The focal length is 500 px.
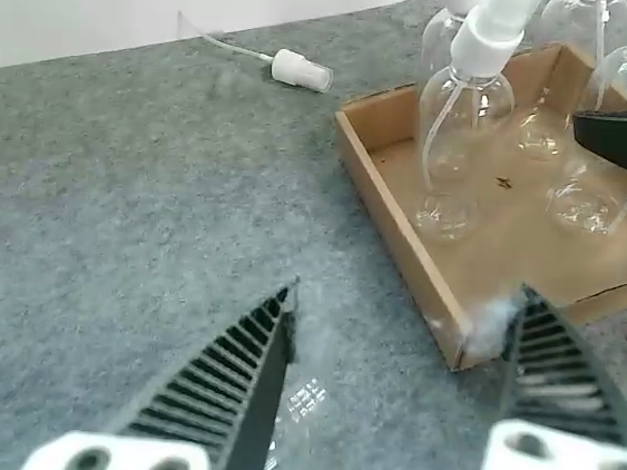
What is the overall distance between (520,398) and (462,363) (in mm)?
149

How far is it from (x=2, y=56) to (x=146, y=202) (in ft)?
0.726

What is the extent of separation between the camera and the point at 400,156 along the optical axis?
0.317 meters

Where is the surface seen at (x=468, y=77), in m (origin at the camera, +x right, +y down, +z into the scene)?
(0.062, -0.063, 0.201)

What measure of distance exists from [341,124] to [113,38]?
24.4 cm

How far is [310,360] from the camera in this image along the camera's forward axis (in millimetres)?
247

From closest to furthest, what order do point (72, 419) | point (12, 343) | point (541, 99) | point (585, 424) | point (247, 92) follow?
point (585, 424) < point (72, 419) < point (12, 343) < point (541, 99) < point (247, 92)

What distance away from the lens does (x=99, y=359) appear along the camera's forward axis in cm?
25.8

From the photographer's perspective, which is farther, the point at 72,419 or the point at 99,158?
the point at 99,158

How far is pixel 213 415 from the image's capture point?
9.2cm

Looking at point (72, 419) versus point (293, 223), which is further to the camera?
point (293, 223)

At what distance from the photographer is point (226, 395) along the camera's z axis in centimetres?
9.8

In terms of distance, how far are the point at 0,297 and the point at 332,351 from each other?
190 mm

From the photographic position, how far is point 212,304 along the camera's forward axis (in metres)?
0.270

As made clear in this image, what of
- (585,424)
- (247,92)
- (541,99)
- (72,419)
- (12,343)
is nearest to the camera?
(585,424)

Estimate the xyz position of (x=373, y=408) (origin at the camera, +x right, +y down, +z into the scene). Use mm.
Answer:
(27, 79, 231)

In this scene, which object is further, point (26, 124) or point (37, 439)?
point (26, 124)

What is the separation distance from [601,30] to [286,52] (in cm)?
20.1

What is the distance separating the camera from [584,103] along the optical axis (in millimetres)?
291

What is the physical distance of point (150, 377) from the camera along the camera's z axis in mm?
250

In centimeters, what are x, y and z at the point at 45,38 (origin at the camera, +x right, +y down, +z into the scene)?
(-21.9, -16.0, 40.8)

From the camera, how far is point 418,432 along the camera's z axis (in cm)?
22.4

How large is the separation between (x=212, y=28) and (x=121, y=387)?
30.0 cm
